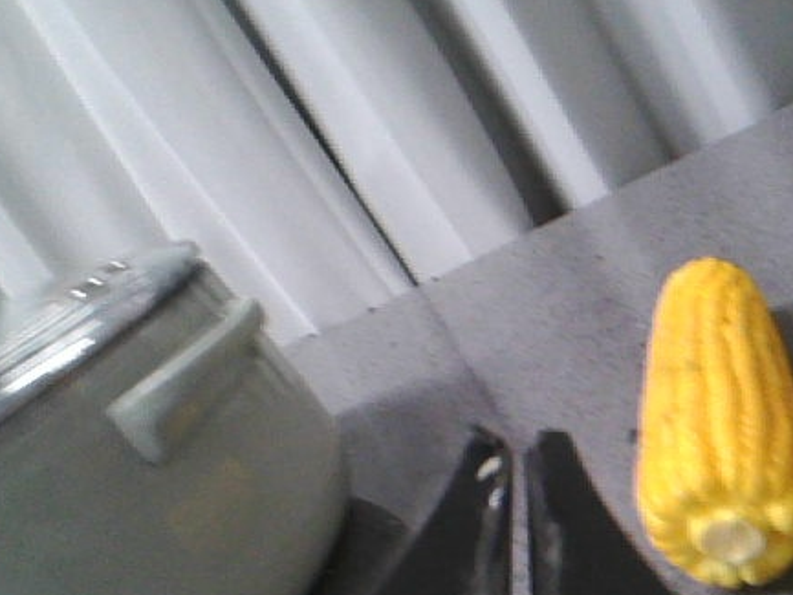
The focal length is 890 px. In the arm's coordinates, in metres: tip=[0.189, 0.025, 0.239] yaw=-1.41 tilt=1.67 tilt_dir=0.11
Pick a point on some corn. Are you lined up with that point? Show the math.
Corn: at (726, 482)
Spot straight below the gripper: below the image
Error right in the image ≈ 0.022 m
Error up in the image ≈ 0.113 m
Image right, in the arm's axes = (cos(yaw), sin(yaw)) = (cos(-1.41), sin(-1.41)) = (0.160, -0.987)
Image up, in the arm's axes = (-sin(yaw), cos(yaw)) = (0.987, 0.160)
Move = error right × image right + error up × image up = 0.022 × (0.160, -0.987) + 0.113 × (0.987, 0.160) = (0.115, -0.004) m
New position = tip + move = (0.189, 0.025) + (0.115, -0.004) = (0.304, 0.021) m
Length of the move = √(0.115² + (-0.004)²) = 0.115 m
Lined up (within 0.02 m)? 0.115 ≥ 0.02, so no
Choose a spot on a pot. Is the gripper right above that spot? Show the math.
Pot: at (130, 476)
Spot straight below the gripper: below the image
Error right in the image ≈ -0.163 m
Error up in the image ≈ 0.183 m
Image right, in the arm's axes = (cos(yaw), sin(yaw)) = (cos(-1.41), sin(-1.41)) = (0.160, -0.987)
Image up, in the arm's axes = (-sin(yaw), cos(yaw)) = (0.987, 0.160)
Move = error right × image right + error up × image up = -0.163 × (0.160, -0.987) + 0.183 × (0.987, 0.160) = (0.155, 0.190) m
New position = tip + move = (0.189, 0.025) + (0.155, 0.190) = (0.344, 0.215) m
Length of the move = √(0.155² + 0.190²) = 0.245 m
Lined up (within 0.02 m)? 0.245 ≥ 0.02, so no
